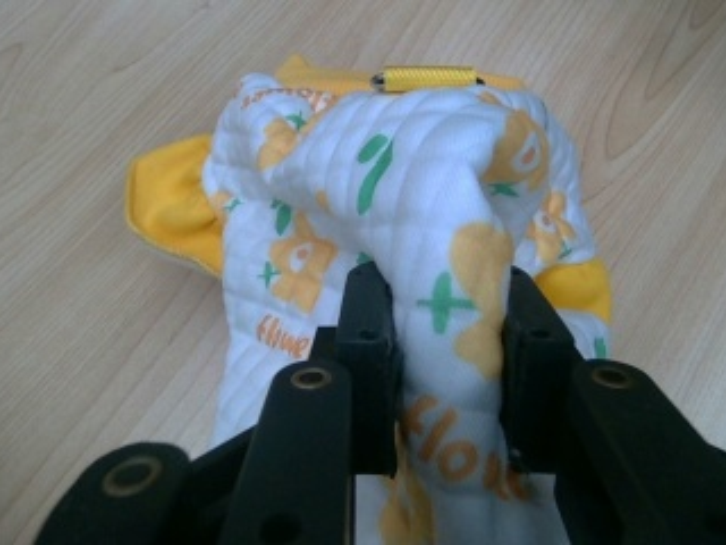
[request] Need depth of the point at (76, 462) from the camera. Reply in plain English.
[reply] It's about 21.0 centimeters away.
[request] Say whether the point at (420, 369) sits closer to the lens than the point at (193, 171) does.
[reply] yes
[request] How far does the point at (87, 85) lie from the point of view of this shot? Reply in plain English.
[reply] That's 24.8 centimeters.
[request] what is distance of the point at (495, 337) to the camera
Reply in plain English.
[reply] I'd say 8.3 centimeters.
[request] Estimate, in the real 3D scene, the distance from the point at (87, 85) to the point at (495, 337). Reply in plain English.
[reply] The distance is about 25.1 centimeters.
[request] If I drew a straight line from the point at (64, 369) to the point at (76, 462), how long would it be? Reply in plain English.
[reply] It comes to 3.9 centimeters.
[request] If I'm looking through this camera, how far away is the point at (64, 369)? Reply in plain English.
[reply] The depth is 21.8 centimeters.
